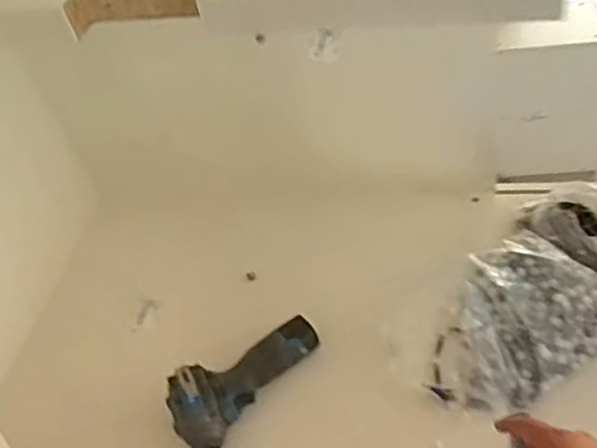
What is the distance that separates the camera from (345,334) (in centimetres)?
90.0

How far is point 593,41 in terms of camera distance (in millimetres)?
1889

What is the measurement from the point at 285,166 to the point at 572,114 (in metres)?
1.41

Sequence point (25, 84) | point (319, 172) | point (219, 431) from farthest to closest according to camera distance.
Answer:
point (319, 172) > point (25, 84) > point (219, 431)

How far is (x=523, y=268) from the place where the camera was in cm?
89.5

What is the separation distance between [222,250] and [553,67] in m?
1.36

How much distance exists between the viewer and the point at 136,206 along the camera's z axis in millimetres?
1035

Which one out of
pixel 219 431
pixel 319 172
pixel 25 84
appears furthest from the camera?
pixel 319 172

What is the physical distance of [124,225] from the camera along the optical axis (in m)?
1.03

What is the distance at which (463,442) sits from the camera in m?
0.78

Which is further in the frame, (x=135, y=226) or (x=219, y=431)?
(x=135, y=226)

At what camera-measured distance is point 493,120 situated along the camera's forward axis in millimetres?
2079

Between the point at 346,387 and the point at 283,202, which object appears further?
the point at 283,202

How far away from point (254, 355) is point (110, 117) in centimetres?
39.6

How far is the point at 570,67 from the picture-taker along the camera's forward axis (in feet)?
6.38

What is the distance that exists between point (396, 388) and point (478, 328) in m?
0.13

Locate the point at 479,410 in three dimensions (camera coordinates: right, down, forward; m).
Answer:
(0.220, 0.227, 0.798)

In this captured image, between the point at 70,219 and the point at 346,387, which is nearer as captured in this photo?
the point at 346,387

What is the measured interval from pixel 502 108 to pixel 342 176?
1.25 meters

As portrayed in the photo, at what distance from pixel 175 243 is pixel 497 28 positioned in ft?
4.16

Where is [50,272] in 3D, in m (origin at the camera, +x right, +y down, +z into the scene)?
(-0.341, 0.066, 0.990)

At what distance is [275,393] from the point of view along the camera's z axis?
87.1 cm

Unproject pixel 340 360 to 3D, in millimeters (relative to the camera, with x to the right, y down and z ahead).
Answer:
(56, 178, 881)
